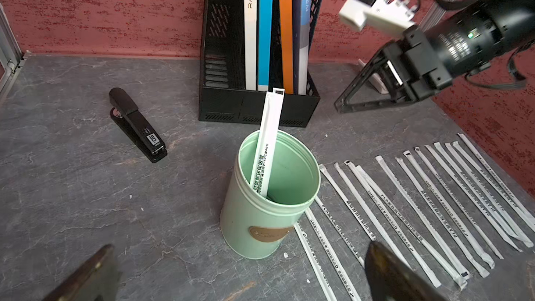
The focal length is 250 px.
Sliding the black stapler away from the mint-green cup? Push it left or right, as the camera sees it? left
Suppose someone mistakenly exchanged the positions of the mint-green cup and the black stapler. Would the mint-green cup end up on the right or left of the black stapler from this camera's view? left
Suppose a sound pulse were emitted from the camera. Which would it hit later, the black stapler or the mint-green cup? the black stapler
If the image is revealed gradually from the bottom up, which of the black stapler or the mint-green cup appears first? the mint-green cup
